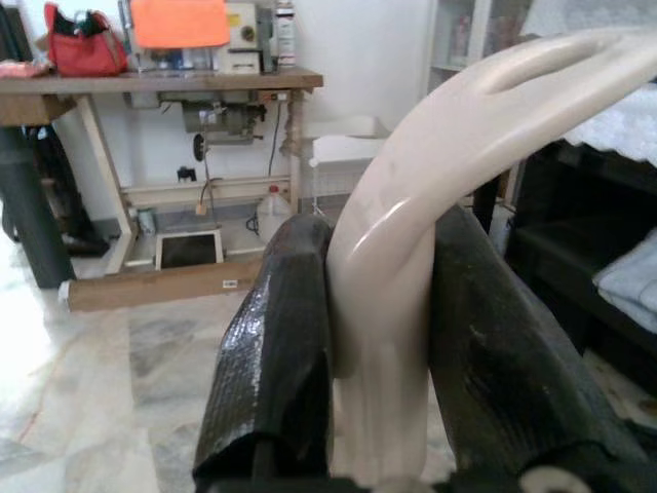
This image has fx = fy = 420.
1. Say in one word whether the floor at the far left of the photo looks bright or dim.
Bright
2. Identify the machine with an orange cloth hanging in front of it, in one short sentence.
It is a sewing machine.
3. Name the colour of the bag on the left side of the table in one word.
Red
4. From where this photo was taken, how far away is the spot at pixel 411,257? Measure in centimeters.
6.4cm
